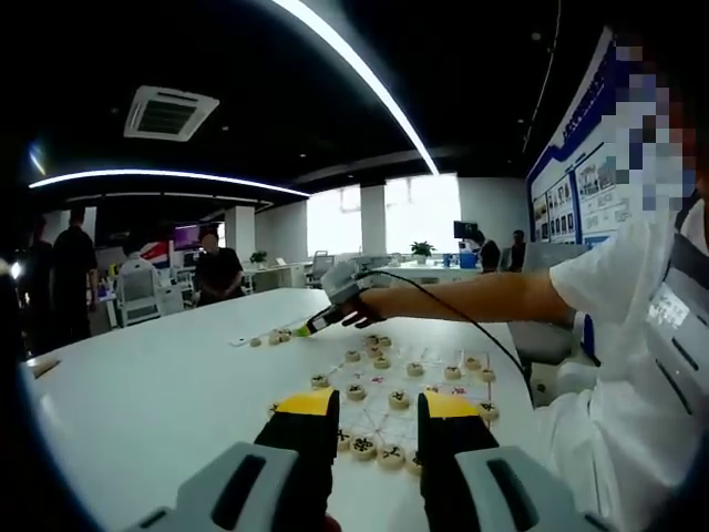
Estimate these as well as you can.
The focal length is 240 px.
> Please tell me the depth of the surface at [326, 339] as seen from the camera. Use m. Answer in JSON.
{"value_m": 0.527}
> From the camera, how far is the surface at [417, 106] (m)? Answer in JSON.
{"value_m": 2.342}
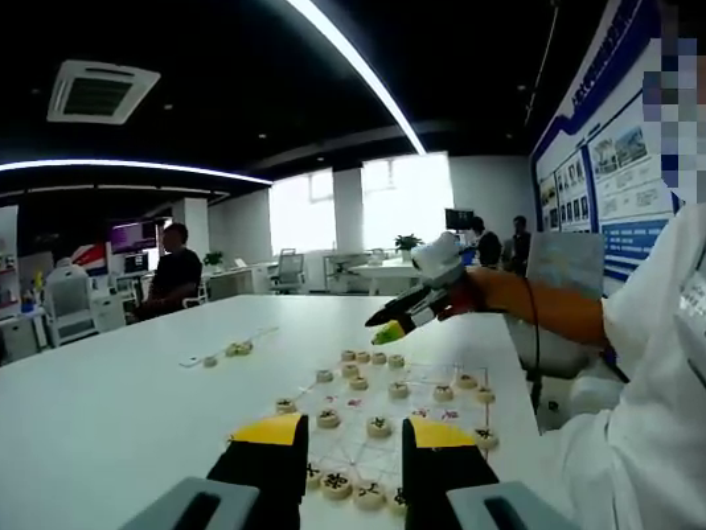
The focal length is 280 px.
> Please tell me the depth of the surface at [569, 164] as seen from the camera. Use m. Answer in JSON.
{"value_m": 2.274}
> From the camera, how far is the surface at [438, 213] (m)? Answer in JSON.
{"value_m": 4.586}
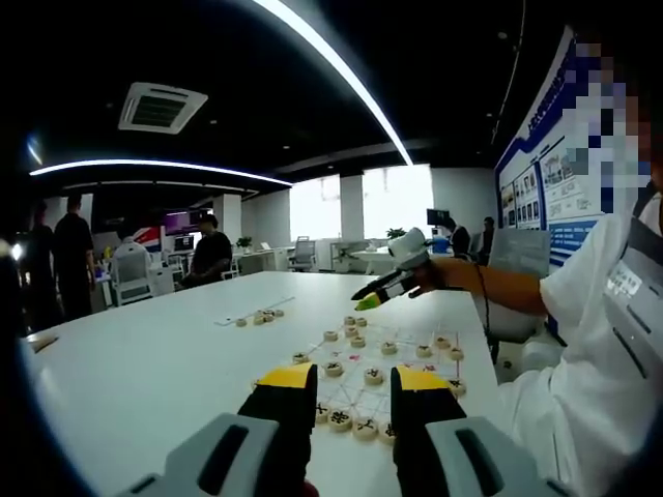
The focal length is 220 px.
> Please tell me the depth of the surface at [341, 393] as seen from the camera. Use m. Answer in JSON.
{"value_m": 0.254}
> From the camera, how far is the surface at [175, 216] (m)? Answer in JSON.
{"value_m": 2.387}
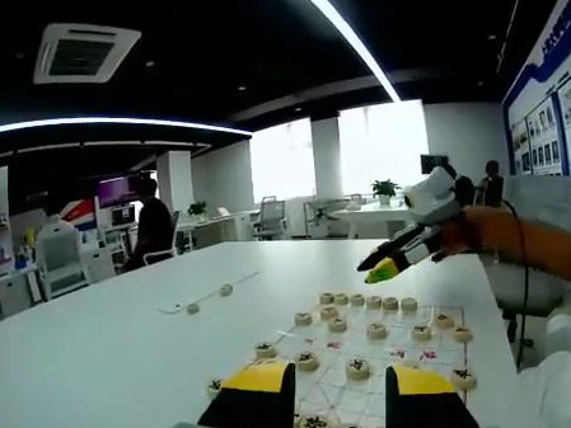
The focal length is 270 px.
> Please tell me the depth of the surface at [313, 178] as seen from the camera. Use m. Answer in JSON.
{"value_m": 5.376}
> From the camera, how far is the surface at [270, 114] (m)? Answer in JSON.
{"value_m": 5.448}
